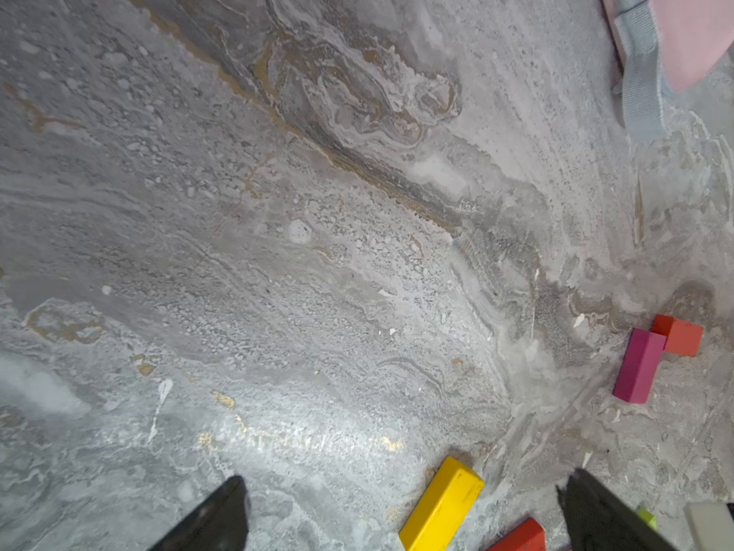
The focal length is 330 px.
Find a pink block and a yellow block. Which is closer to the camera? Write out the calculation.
Pink block: at (645, 348), depth ≈ 27.8 cm
Yellow block: at (453, 491), depth ≈ 21.1 cm
Depths: 21.1 < 27.8
Closer: yellow block
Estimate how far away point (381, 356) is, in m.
0.18
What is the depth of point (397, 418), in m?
0.20
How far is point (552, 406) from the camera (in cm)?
26.0
